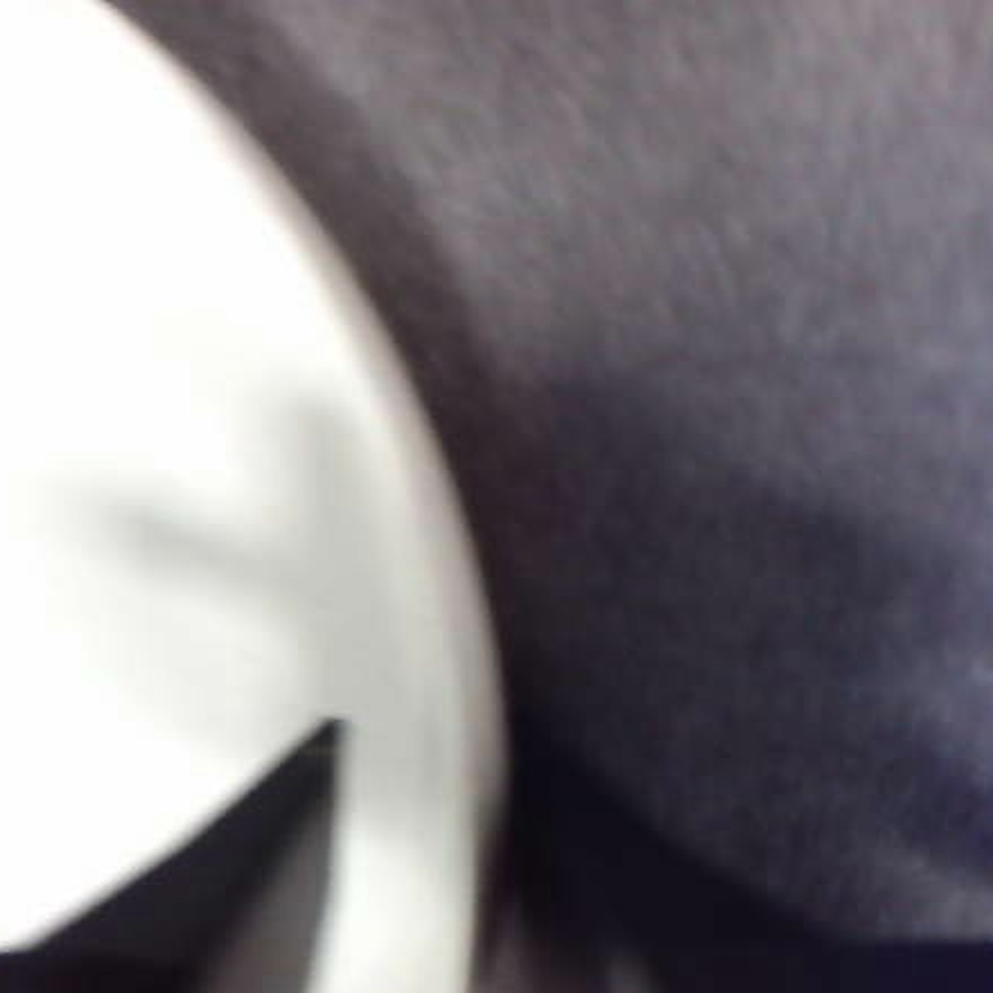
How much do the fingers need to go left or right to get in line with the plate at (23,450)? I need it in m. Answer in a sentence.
To line the gripper up with the plate at (23,450), it needs to move 0.064 m to the left.
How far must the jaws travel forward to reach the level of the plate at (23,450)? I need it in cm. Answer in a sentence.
For the fingertips to be even with the plate at (23,450), the arm must advance 4.6 cm.
